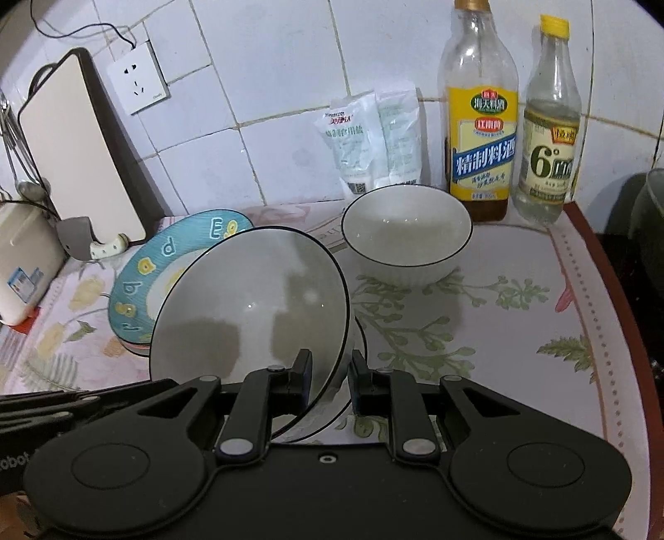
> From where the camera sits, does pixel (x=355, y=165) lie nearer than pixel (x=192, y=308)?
no
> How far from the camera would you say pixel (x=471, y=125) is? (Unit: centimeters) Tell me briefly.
The depth at pixel (x=471, y=125) is 24.8 cm.
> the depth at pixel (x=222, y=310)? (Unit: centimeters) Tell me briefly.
Pixel (x=222, y=310) has a depth from the camera of 17.5 cm.
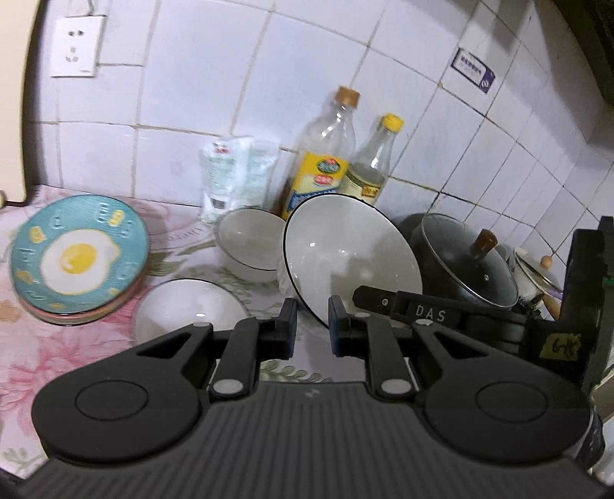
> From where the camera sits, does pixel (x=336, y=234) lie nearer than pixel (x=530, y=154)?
yes
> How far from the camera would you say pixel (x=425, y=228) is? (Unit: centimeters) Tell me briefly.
The depth at pixel (x=425, y=228) is 49.2 cm.
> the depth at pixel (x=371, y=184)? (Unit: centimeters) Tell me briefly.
Pixel (x=371, y=184) has a depth from the camera of 46.1 cm.
